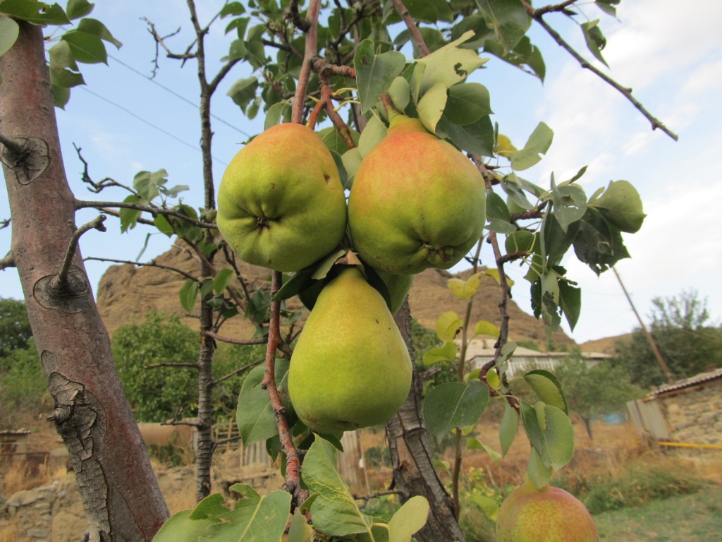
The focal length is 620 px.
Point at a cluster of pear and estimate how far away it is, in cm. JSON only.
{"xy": [384, 234], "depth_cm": 38.1}
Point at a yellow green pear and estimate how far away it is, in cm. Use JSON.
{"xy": [349, 359], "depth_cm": 37.4}
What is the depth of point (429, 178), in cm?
37.9
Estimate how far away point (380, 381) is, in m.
0.374
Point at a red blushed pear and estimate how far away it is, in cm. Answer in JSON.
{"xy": [416, 202], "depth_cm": 37.9}
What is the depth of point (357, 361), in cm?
37.4
